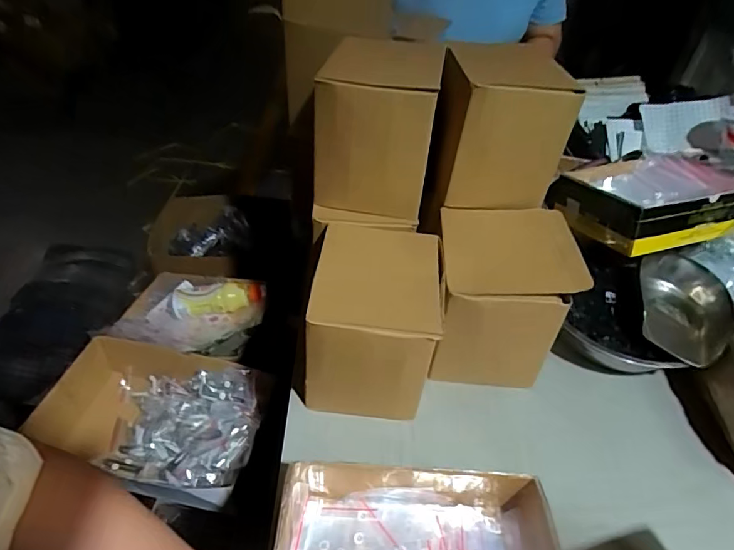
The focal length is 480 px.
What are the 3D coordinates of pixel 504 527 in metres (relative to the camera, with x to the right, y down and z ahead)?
(0.141, 0.258, 0.486)

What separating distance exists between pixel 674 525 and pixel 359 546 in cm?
34.3

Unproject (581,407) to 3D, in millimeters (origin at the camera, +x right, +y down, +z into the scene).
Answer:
(282, 174, 624)

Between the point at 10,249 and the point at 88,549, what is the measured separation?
2179 mm

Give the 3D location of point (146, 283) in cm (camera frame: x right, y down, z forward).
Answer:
(-53.8, 2.0, 116.1)

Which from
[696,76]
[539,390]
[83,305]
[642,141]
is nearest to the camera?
[539,390]

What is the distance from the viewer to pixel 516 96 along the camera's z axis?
1.720 feet

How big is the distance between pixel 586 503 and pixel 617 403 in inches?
6.50

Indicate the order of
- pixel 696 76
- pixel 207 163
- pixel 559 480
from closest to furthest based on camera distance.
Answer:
pixel 559 480, pixel 696 76, pixel 207 163

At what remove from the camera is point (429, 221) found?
2.189ft

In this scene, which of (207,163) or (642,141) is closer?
(642,141)

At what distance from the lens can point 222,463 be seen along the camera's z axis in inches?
29.88

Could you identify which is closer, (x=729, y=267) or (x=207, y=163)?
(x=729, y=267)

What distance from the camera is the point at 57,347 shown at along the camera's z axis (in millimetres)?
942

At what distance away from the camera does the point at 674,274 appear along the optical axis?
688mm

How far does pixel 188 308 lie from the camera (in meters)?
1.023

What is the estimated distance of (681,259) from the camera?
68.1 centimetres

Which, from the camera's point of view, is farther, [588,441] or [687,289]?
[687,289]

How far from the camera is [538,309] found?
0.530 meters

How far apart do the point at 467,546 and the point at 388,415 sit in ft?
0.546

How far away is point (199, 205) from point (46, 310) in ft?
1.732

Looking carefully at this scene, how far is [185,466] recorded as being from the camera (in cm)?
75.5

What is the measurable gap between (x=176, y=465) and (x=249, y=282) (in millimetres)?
410
